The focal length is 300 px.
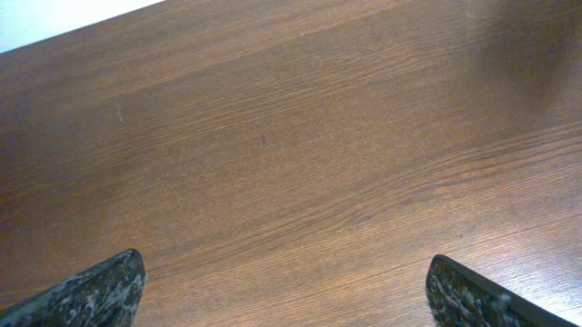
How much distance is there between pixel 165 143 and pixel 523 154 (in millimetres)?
463

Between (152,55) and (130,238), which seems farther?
(152,55)

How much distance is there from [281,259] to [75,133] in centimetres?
35.3

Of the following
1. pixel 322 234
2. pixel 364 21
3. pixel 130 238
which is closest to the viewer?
pixel 322 234

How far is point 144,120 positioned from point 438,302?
435 millimetres

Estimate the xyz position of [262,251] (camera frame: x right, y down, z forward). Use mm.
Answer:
(-36, 106, 358)

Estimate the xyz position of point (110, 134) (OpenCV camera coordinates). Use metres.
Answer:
(-0.262, -0.042, 0.423)

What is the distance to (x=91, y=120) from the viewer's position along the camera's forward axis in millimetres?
433

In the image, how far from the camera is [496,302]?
67mm

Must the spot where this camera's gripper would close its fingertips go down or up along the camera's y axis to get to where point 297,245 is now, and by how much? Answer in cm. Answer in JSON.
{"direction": "down", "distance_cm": 6.5}

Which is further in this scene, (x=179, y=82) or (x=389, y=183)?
(x=179, y=82)

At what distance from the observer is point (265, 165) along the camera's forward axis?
38.8 centimetres

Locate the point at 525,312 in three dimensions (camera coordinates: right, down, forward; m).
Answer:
(0.049, 0.031, 0.061)

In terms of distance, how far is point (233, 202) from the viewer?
0.38 meters

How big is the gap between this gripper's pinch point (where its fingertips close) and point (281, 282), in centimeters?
27.2

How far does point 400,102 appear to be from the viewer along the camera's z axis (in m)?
0.39

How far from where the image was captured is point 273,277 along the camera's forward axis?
0.35m

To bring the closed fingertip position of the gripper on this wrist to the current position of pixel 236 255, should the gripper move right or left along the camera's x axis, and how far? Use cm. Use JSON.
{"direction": "left", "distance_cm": 6.6}

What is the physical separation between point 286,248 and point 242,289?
2.78 inches

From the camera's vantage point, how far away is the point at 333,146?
0.39m

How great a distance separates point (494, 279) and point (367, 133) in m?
0.22

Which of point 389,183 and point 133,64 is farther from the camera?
point 133,64

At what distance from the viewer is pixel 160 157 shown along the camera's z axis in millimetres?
406

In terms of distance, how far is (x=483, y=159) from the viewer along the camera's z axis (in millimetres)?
361

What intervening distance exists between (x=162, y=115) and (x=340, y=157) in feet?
0.85

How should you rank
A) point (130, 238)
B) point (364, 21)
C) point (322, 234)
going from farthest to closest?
point (364, 21), point (130, 238), point (322, 234)

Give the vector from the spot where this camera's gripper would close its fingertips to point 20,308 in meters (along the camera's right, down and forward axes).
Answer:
(-0.053, -0.005, -0.037)
